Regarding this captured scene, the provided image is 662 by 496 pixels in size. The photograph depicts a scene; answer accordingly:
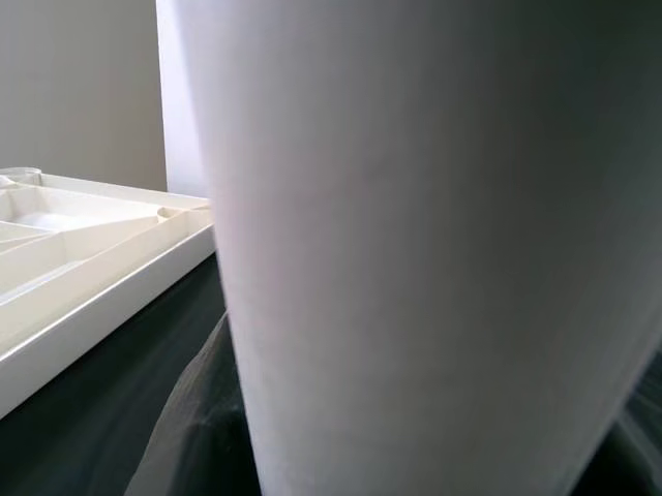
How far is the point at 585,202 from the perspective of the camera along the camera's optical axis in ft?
0.140

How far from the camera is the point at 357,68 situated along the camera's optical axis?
0.137 feet

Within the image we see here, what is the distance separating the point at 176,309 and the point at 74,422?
13.2 centimetres

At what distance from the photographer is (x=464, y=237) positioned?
4.5 centimetres

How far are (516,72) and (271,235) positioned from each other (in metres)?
0.032

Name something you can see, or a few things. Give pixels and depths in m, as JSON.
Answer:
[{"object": "held leg", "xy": [414, 249], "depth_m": 0.046}]

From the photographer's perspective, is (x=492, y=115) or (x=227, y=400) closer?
(x=492, y=115)

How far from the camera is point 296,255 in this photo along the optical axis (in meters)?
0.051

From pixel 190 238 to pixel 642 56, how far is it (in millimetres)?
387

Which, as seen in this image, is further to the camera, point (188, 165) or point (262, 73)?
point (188, 165)

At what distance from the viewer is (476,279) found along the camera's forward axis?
0.046 metres

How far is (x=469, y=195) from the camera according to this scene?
0.043 metres

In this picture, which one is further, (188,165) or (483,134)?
(188,165)

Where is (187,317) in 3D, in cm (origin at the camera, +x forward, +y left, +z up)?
(32.5, 11.0, -6.2)

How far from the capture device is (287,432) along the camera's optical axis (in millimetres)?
61

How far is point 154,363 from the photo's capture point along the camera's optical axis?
265mm

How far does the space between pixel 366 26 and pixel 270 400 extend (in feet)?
0.164

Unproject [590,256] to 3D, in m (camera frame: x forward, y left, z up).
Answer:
(0.045, -0.028, -0.002)
